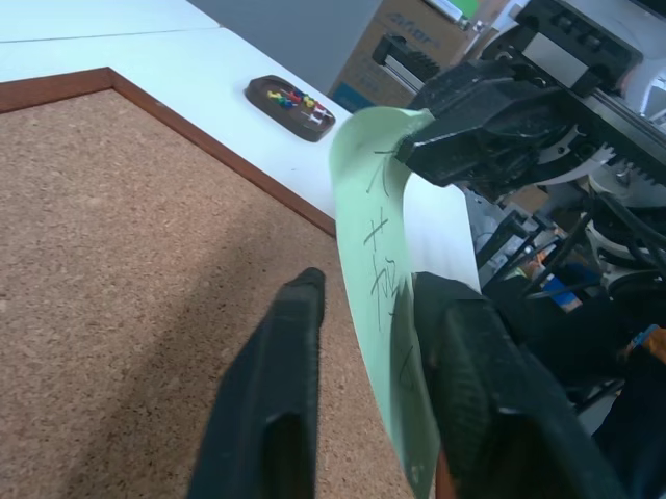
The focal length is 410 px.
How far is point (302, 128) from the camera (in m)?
0.418
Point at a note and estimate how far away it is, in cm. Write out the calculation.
Location: (368, 181)
Opposite edges: (380, 107), (386, 429)
Apparent size = sqrt((386 - 380)**2 + (429 - 107)**2) = 322 px
True size ~ 7.0 cm
Depth = focal length * true size / apparent size = 410 * 7.0 / 322 = 8.9 cm
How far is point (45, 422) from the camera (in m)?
0.117
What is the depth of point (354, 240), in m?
0.086
